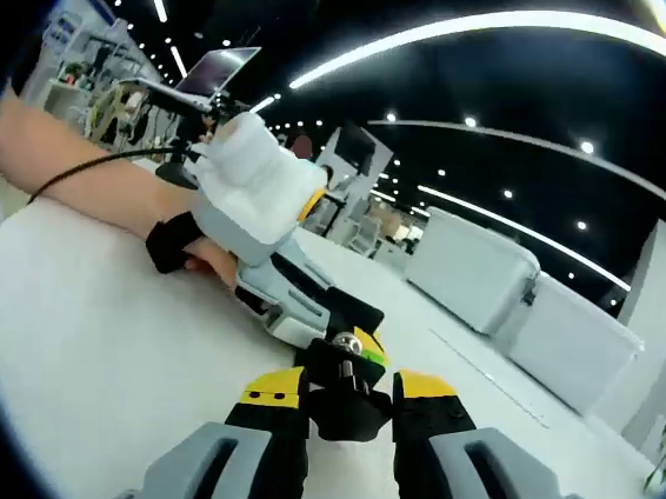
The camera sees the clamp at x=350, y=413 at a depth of 9 cm.
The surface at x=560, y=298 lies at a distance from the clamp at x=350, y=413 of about 65 cm.
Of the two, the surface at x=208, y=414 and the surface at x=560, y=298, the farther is the surface at x=560, y=298.
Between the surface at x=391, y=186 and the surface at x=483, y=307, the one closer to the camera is the surface at x=483, y=307.
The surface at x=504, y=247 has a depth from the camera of 58 cm.
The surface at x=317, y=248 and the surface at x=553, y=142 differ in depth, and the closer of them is the surface at x=317, y=248.
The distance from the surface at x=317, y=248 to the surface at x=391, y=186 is 495 cm.
